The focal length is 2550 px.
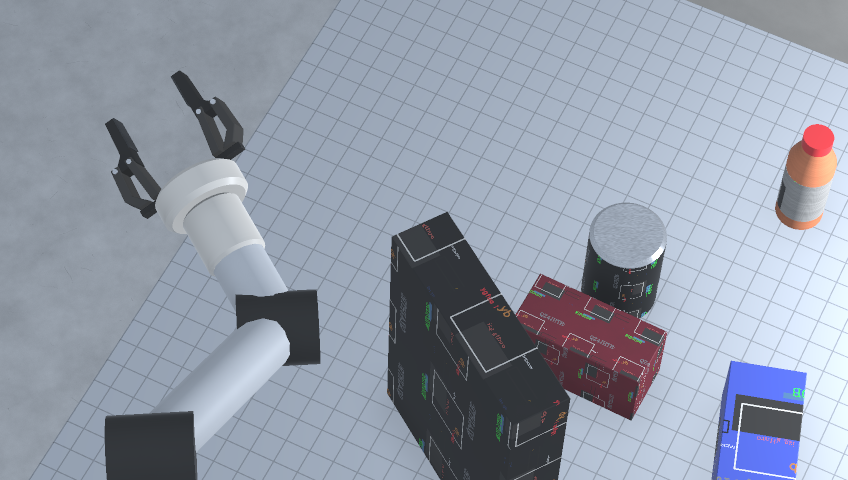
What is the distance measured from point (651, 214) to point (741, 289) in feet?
0.49

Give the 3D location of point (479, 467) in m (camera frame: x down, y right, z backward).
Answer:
(0.201, 0.049, -2.255)

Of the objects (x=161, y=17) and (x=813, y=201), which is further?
(x=161, y=17)

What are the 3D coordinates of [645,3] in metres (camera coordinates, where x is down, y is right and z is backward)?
(-0.251, 0.235, -2.708)

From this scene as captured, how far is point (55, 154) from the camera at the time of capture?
12.057 ft

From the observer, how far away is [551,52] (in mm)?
2670

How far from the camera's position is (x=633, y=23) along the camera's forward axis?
2.69 metres

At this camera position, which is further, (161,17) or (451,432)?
(161,17)

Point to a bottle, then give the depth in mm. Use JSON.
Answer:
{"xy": [807, 179], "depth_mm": 2484}

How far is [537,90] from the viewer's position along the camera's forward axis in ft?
8.67

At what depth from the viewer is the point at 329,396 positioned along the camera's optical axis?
96.11 inches

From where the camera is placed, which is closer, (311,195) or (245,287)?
(245,287)

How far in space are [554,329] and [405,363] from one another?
0.16 meters

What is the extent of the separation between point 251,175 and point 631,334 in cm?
43.8

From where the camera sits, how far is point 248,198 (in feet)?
8.40

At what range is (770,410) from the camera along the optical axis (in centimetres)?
236.7

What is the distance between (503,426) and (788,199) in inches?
20.71

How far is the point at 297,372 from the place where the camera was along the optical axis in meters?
2.45
